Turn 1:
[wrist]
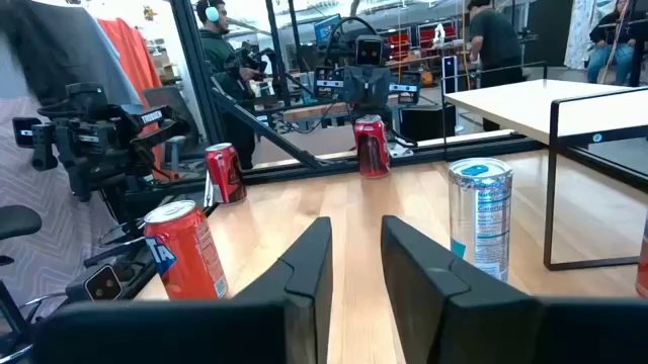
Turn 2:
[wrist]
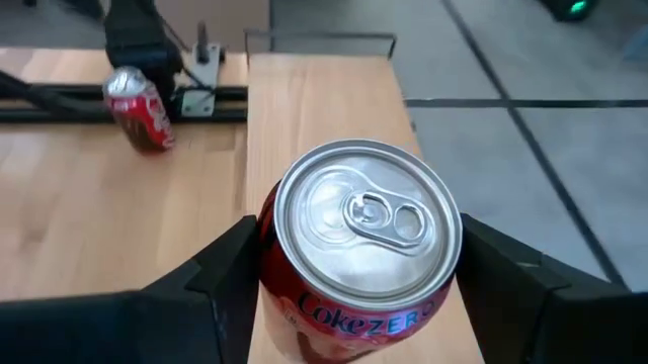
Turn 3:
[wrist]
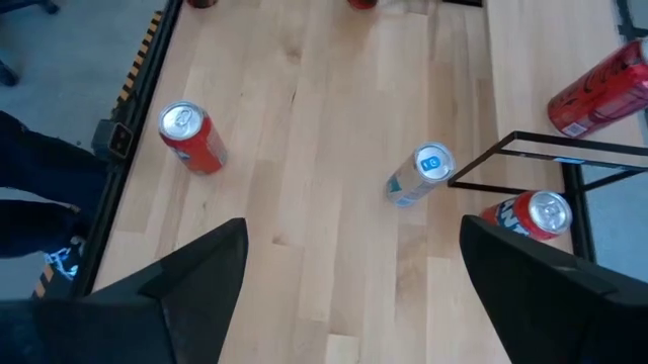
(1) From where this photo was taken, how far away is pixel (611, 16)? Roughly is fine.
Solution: 0.49 metres
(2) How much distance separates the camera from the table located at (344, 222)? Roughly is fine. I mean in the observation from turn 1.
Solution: 0.53 metres
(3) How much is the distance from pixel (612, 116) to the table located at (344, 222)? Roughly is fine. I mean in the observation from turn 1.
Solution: 0.35 metres
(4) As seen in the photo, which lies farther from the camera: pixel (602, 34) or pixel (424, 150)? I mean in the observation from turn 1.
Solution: pixel (602, 34)
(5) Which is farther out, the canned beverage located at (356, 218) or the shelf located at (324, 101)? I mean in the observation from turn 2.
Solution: the shelf
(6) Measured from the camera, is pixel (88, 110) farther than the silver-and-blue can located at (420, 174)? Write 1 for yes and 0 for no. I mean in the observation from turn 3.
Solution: 1
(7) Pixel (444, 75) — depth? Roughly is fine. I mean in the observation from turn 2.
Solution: 2.33 metres
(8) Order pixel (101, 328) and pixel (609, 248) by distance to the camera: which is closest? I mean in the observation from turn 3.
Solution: pixel (101, 328)
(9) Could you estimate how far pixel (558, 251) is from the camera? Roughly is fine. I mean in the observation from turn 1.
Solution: 0.38 metres
